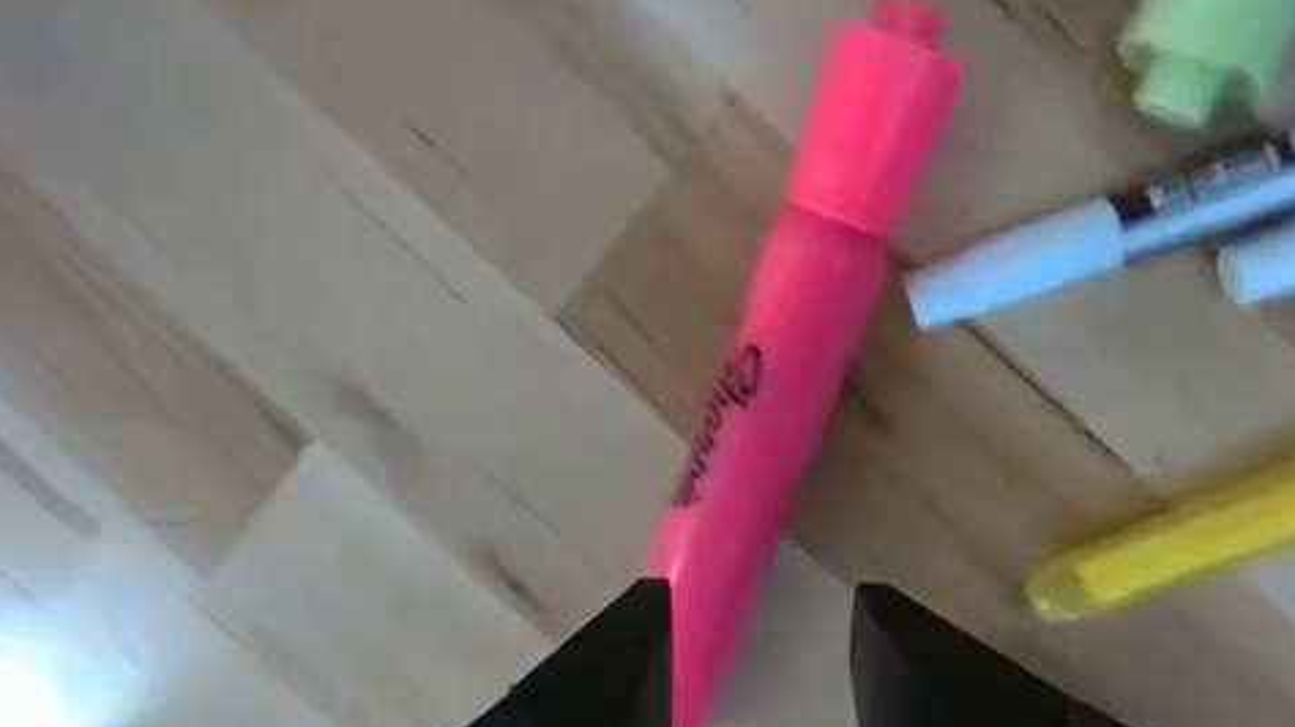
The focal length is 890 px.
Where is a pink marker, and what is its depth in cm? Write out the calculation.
Location: (774, 386)
Edge pixels: (724, 368), (835, 408)
Size in the image = √((835 - 724)² + (408 - 368)²) = 118 px
True size ≈ 1.7 cm
Depth = focal length × true size / size in the image = 890 × 1.7 / 118 = 12.8 cm
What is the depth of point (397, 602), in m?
0.157
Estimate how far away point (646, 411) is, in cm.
14.1
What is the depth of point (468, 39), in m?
0.132
